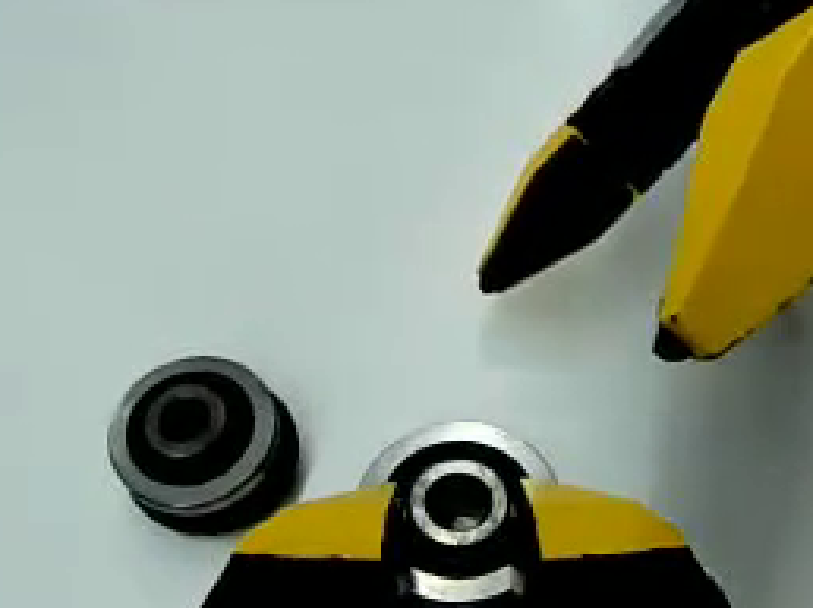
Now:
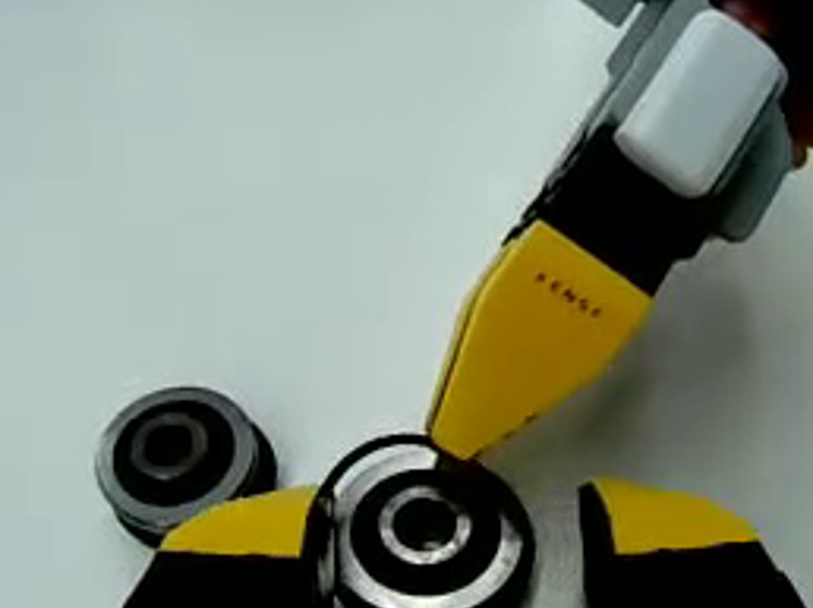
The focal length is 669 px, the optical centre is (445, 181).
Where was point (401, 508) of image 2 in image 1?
[434, 485]
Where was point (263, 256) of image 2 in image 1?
[280, 216]
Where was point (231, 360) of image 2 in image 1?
[243, 321]
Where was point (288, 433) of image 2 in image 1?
[312, 402]
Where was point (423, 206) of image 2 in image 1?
[445, 161]
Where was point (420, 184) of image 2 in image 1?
[441, 138]
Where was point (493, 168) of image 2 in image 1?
[516, 121]
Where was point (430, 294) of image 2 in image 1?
[455, 254]
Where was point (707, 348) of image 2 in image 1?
hidden
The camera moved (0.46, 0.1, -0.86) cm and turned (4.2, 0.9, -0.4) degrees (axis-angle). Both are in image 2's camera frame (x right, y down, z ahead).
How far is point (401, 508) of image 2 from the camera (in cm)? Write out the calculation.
In image 1: (434, 485)
Lens distortion: too large to triangulate
Depth by eye: about 12.7 cm
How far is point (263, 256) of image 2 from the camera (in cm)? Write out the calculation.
In image 1: (280, 216)
Lens distortion: small
Without the rotation = (280, 216) rotated by (-4.2, -0.9, 0.4) degrees = (267, 264)
Shift in y = 264 - 256 = 8 px, too small to triangulate
Depth by eye: about 22.8 cm
